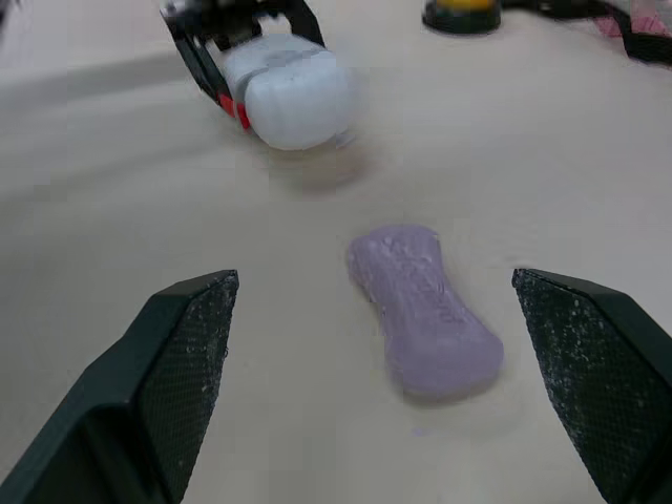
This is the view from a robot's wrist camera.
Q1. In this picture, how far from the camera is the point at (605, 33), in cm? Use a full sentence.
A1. The z-distance from the camera to the point at (605, 33) is 40.9 cm.

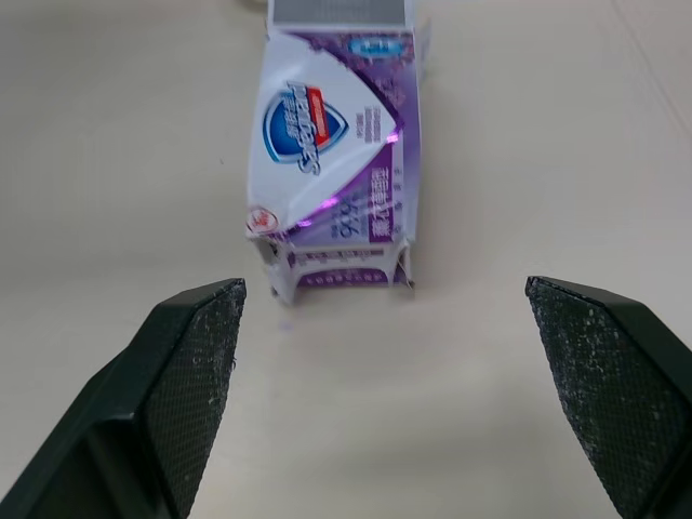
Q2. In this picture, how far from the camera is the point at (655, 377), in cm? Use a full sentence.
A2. The z-distance from the camera to the point at (655, 377) is 6.2 cm.

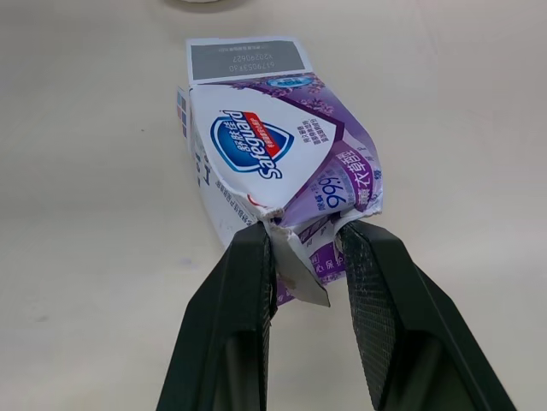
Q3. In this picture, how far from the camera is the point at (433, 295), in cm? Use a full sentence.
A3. The z-distance from the camera to the point at (433, 295) is 6.4 cm.

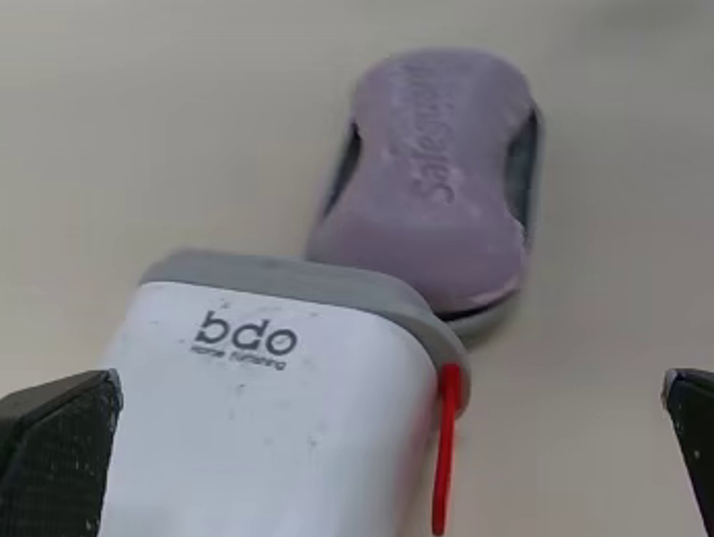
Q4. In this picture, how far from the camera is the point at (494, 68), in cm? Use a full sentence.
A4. The z-distance from the camera to the point at (494, 68) is 22.4 cm.

